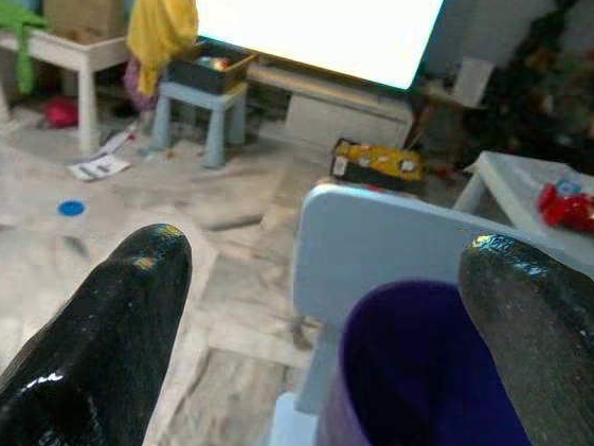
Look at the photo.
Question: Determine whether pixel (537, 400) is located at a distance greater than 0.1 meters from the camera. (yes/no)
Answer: no

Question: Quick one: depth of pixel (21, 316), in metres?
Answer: Its depth is about 1.015 meters.

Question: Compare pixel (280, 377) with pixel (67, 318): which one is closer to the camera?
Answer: Pixel (67, 318) sits closer.

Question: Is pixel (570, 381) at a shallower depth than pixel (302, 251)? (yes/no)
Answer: yes

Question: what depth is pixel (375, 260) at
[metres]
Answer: The camera is 0.561 meters from pixel (375, 260).

